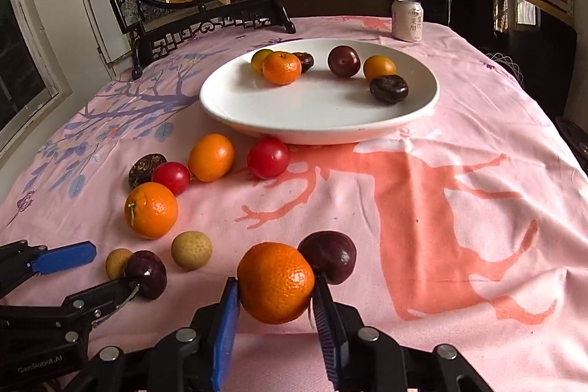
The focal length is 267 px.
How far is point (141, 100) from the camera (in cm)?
37.9
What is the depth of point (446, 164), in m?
0.180
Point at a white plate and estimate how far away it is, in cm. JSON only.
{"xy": [325, 134], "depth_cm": 17.5}
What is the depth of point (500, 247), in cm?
13.0
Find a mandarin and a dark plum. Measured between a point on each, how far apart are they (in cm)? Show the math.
Mandarin: at (276, 283), depth: about 10.7 cm
Dark plum: at (327, 257), depth: about 12.2 cm
Difference in the image plane: about 2.5 cm
Depth difference = 12.2 - 10.7 = 1.5 cm
Total distance = sqrt(difference in the image plane^2 + depth difference^2) = sqrt(2.5^2 + 1.5^2) = 2.9 cm
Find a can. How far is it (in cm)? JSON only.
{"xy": [408, 20], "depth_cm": 35.5}
